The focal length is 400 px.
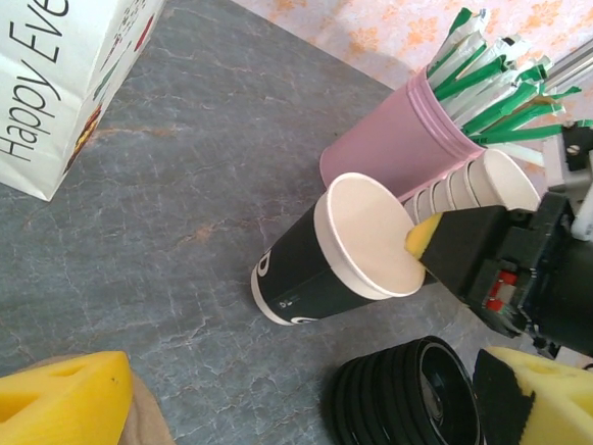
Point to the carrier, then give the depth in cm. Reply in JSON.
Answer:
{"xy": [147, 435], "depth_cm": 18.1}

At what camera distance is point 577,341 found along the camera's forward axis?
189 millimetres

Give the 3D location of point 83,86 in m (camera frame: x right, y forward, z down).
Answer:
(-0.102, 0.189, -0.065)

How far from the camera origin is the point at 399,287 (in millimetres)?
242

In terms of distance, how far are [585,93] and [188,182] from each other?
2.329ft

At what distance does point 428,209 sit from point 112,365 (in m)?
0.292

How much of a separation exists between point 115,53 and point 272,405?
0.855 ft

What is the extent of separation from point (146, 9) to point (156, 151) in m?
0.134

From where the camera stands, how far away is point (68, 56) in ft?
0.579

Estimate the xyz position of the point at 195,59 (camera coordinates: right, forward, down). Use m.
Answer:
(-0.108, 0.425, -0.173)

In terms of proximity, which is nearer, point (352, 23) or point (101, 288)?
point (101, 288)

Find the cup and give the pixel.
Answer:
(346,246)

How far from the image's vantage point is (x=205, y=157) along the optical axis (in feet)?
1.228

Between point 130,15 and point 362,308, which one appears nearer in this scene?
point 130,15

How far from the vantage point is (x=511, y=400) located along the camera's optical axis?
0.077 m

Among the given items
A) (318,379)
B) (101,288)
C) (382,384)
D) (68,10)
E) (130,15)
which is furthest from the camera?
(318,379)

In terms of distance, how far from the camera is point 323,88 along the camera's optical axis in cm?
56.0

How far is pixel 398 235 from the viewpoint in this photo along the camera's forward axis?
27.5 centimetres

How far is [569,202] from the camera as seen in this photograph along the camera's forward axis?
0.635 ft
